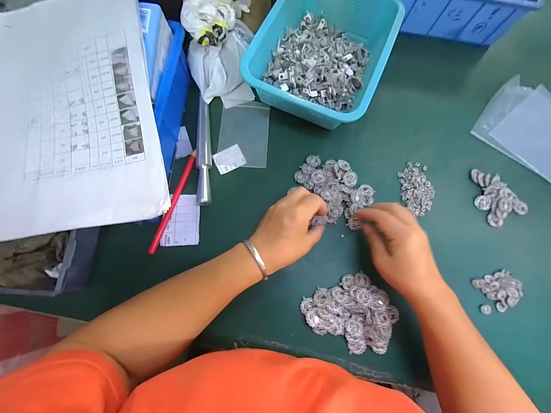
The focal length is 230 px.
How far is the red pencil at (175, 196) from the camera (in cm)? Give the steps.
Edges: (195, 150), (150, 254)
Actual size across the line of sight ≈ 17.0 cm
Size in the image = sqrt((195 - 150)^2 + (254 - 150)^2) = 113 px
Distance from the camera = focal length * actual size / size in the image = 230 * 17.0 / 113 = 34.6 cm
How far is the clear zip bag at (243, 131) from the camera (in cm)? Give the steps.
Edges: (248, 102), (248, 167)
Actual size across the line of sight ≈ 11.0 cm
Size in the image = 167 - 102 = 65 px
Distance from the camera = focal length * actual size / size in the image = 230 * 11.0 / 65 = 38.9 cm
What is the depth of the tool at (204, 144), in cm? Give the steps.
Edges: (201, 95), (200, 205)
Actual size across the line of sight ≈ 17.3 cm
Size in the image = sqrt((201 - 200)^2 + (205 - 95)^2) = 110 px
Distance from the camera = focal length * actual size / size in the image = 230 * 17.3 / 110 = 36.2 cm
